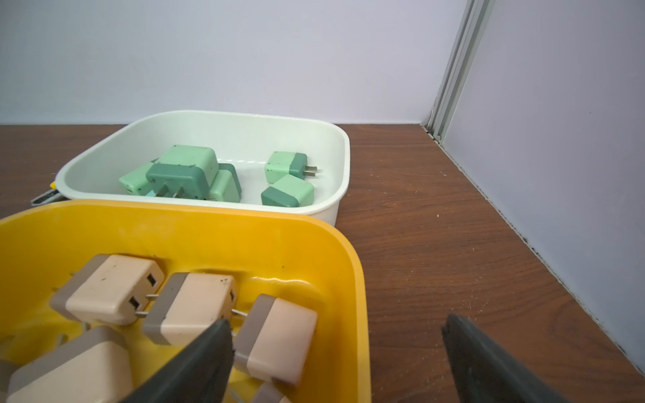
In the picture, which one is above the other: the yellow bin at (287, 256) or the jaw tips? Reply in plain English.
In the picture, the yellow bin at (287, 256) is above the jaw tips.
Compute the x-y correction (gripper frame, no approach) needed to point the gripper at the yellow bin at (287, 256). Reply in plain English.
To line the gripper up with the yellow bin at (287, 256) in its own frame, it should move 1.5in to the left and 1.2in down.
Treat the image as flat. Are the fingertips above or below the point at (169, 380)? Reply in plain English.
In the image, the fingertips are above the point at (169, 380).
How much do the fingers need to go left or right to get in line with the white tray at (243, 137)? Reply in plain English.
For the white tray at (243, 137): 4.8in to the left.
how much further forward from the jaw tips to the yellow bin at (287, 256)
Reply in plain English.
The yellow bin at (287, 256): 3.3in.
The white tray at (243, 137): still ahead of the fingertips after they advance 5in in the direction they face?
yes
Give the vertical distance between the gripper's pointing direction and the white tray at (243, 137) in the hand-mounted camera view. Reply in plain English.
The white tray at (243, 137) is 1.0in up.
